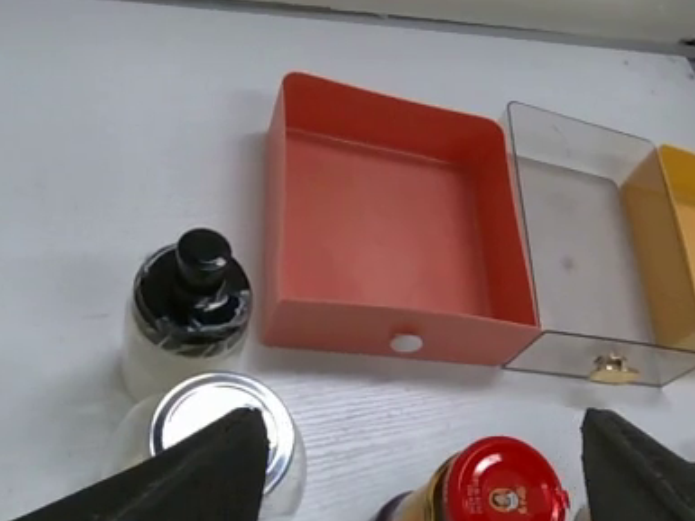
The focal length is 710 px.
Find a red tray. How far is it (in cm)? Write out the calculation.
Location: (396, 246)
Edge pixels: (265, 207), (520, 230)
Apparent span = √((520 - 265)² + (230 - 207)²) = 256 px
Physical span ≈ 18.9 cm
Distance = focal length × physical span / apparent span = 710 × 18.9 / 256 = 52.4 cm
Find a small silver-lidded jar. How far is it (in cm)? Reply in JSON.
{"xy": [163, 420], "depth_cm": 32.3}
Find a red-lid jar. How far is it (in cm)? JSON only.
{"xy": [488, 516], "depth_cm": 33.4}
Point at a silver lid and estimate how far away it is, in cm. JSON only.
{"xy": [203, 399], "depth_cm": 33.6}
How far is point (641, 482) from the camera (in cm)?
10.8
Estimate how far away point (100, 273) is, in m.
0.444
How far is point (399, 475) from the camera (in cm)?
47.0
